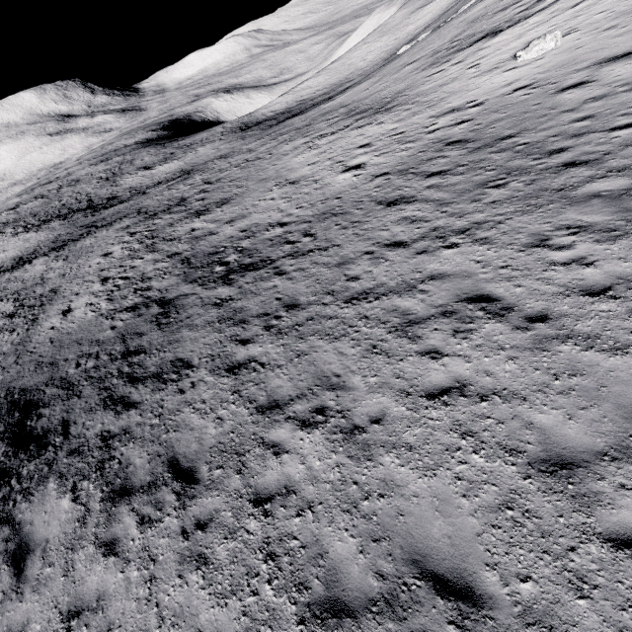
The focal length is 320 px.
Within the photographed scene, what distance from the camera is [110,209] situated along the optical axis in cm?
4097

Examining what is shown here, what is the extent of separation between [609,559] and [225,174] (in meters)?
34.2

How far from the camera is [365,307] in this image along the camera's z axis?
30.5 ft

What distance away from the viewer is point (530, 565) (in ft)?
14.1

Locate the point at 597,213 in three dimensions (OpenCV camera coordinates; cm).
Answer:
(728, -264, 816)

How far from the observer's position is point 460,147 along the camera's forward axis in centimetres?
1394

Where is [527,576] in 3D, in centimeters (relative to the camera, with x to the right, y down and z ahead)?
(284, 349, 423)

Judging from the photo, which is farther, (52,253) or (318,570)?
(52,253)

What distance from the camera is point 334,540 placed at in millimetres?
5363

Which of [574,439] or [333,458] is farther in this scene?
[333,458]

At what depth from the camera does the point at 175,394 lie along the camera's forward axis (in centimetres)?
967

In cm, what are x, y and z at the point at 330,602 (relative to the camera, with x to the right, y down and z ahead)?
(22, 435, 480)

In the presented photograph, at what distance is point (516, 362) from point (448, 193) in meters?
7.84

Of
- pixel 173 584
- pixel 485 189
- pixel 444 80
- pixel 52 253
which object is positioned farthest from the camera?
pixel 52 253

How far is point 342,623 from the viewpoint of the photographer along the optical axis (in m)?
4.58

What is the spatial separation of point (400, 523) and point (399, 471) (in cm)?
83

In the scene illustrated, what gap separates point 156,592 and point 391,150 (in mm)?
19418

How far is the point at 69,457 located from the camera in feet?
30.3

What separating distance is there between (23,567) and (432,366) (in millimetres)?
10252

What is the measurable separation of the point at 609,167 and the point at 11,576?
18.5m

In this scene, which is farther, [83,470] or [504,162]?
[504,162]

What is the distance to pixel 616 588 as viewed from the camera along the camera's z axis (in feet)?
12.7

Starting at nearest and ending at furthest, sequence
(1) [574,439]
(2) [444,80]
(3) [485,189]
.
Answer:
(1) [574,439], (3) [485,189], (2) [444,80]
